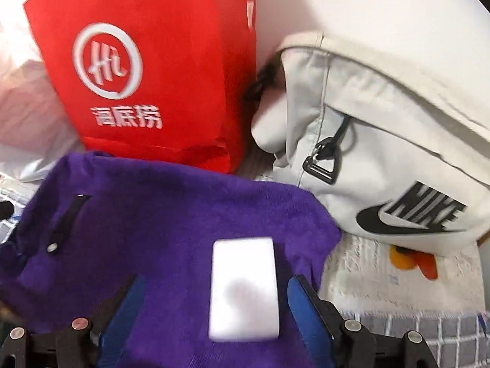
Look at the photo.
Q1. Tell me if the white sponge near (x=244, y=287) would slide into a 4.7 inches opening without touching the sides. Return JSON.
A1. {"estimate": true}

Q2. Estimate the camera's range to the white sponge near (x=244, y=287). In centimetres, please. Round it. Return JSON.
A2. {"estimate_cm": 17}

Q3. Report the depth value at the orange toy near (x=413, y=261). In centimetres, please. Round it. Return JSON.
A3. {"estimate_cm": 20}

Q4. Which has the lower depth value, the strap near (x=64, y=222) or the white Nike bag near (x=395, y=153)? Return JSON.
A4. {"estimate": "white Nike bag"}

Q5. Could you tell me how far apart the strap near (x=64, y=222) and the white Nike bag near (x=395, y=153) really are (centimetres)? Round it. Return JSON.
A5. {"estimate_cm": 36}

